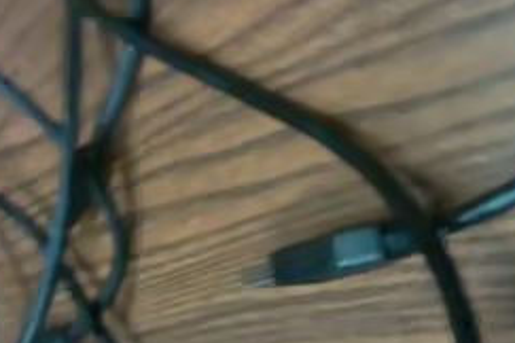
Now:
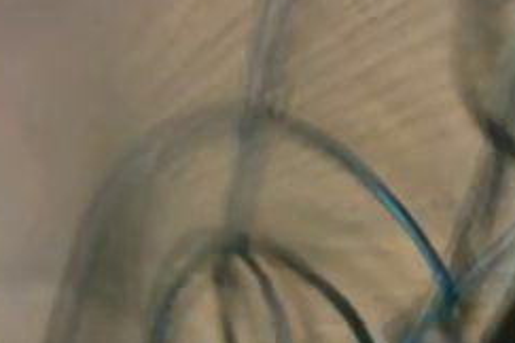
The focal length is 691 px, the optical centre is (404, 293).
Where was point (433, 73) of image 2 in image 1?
out of view
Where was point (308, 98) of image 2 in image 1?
out of view
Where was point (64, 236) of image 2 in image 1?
out of view
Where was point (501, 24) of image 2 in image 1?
out of view
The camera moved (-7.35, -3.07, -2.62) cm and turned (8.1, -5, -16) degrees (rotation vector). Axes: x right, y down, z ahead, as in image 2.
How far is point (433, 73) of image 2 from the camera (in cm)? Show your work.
Match in image 1: out of view, so can't triangulate
Depth ≈ 22.6 cm
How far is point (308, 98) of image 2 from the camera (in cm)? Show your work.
Match in image 1: out of view, so can't triangulate
Depth ≈ 26.5 cm
